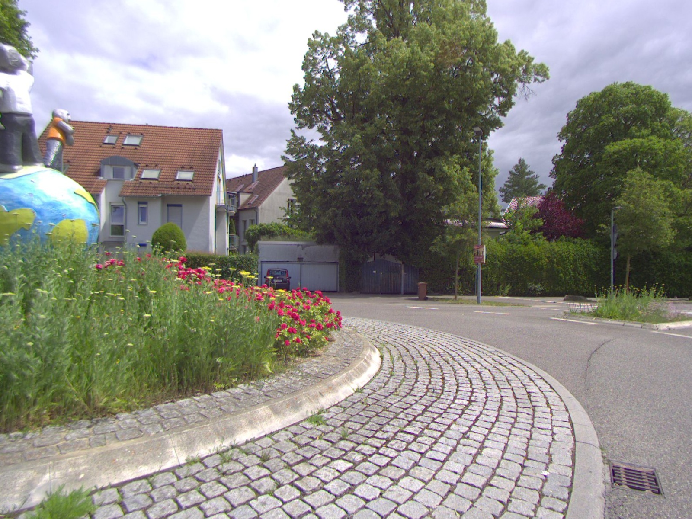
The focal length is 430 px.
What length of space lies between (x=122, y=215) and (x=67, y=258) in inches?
1045

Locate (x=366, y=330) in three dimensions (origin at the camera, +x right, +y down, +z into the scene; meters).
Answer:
(0.48, 1.56, 9.78)

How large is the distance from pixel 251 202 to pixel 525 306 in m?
35.5

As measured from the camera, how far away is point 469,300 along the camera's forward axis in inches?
811

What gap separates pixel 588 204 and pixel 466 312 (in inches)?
909

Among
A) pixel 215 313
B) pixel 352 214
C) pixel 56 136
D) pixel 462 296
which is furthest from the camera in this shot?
pixel 352 214

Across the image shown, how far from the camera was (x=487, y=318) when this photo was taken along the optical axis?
1279 centimetres

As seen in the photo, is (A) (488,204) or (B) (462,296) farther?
(A) (488,204)

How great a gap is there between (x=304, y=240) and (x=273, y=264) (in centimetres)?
273

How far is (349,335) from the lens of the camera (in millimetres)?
7897

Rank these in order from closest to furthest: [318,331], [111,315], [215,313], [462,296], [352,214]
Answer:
1. [111,315]
2. [215,313]
3. [318,331]
4. [462,296]
5. [352,214]

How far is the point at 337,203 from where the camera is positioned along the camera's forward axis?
1051 inches

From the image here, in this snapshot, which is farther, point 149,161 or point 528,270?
point 149,161

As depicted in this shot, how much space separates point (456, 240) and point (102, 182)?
2330cm

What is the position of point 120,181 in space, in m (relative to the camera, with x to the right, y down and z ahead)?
(-15.35, -5.08, 28.89)

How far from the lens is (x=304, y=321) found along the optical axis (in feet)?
24.9

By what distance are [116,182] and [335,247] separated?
15588 millimetres

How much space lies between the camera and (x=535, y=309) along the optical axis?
16269mm

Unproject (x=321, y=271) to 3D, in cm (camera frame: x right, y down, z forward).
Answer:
(-180, 84, 3137)

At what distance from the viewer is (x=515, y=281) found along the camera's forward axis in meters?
28.2

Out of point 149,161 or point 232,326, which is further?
point 149,161

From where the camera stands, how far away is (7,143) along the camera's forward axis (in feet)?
21.7

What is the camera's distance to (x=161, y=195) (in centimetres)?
2936
